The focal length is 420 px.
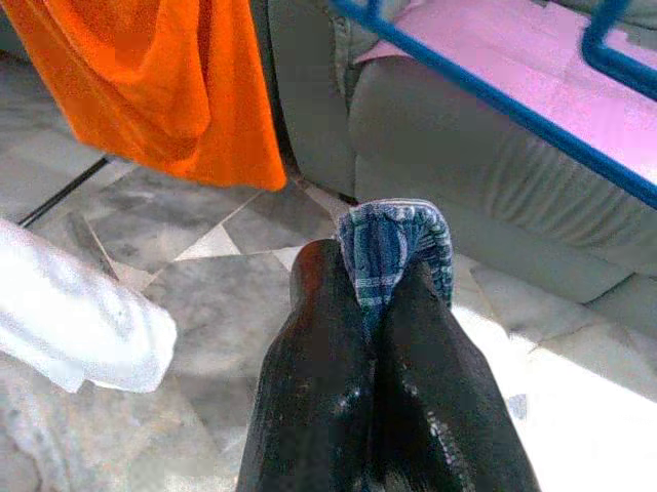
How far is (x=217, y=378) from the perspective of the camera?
0.78 meters

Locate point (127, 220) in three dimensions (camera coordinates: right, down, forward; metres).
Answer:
(-0.480, -0.055, 0.983)

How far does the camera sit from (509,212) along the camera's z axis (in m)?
0.65

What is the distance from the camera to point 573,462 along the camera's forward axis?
0.72m

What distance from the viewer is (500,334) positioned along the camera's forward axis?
0.85 meters

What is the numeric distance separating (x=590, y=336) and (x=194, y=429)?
78.4 cm

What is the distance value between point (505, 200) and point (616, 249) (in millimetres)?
178

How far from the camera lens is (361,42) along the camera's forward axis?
58.1 cm

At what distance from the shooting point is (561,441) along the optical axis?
0.74 m

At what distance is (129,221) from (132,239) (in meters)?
0.05

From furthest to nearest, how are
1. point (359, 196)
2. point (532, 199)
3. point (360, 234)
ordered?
point (359, 196) > point (532, 199) > point (360, 234)

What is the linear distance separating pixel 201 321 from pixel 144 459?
256 millimetres

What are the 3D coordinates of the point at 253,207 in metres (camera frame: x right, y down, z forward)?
(-0.192, -0.089, 1.019)

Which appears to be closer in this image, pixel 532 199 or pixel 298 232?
pixel 532 199

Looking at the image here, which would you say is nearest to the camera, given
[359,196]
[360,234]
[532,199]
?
[360,234]

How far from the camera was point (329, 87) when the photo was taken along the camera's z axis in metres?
0.68

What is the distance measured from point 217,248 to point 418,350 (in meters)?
0.92

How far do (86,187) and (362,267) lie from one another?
45.96 inches

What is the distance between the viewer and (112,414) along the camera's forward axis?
28.98 inches

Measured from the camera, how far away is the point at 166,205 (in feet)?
3.33

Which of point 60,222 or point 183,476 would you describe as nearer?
point 183,476

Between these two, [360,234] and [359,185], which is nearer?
[360,234]

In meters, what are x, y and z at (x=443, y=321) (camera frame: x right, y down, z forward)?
(0.017, 0.012, 0.066)
